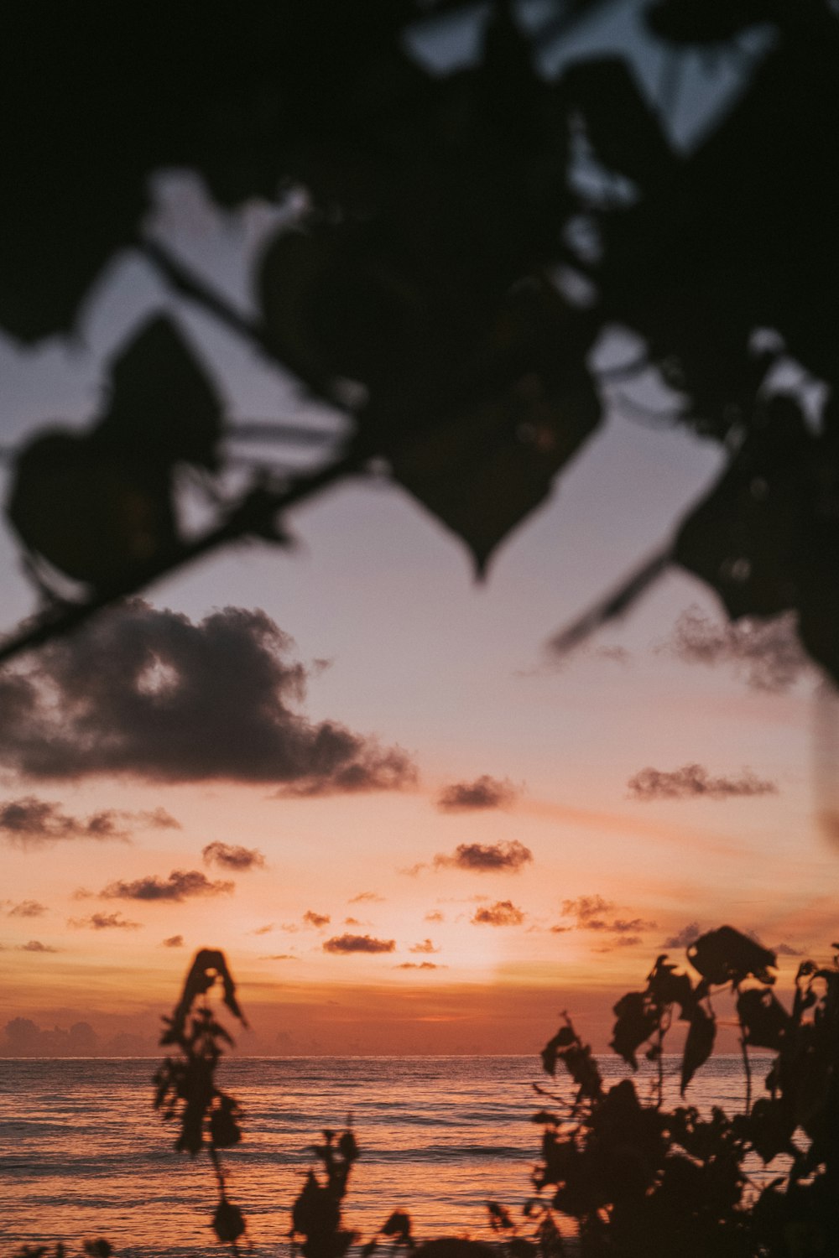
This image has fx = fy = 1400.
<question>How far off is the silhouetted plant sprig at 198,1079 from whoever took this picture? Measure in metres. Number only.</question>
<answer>1.775</answer>
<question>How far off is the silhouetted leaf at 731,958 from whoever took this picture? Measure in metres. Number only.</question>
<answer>1.446</answer>
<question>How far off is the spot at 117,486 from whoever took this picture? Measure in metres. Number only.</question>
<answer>0.677</answer>
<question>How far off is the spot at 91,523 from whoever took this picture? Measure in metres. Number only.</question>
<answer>0.674</answer>
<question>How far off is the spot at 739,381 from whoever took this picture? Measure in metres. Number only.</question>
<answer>0.728</answer>
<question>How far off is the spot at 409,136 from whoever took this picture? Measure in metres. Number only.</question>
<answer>0.690</answer>
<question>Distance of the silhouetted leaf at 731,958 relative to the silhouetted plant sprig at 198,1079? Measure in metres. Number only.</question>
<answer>0.724</answer>
